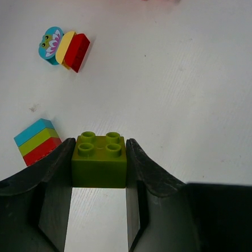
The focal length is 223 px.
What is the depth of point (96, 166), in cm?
12.2
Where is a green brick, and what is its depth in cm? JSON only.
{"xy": [98, 157], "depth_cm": 12.3}
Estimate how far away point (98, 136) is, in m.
0.14
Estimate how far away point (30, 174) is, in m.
0.09
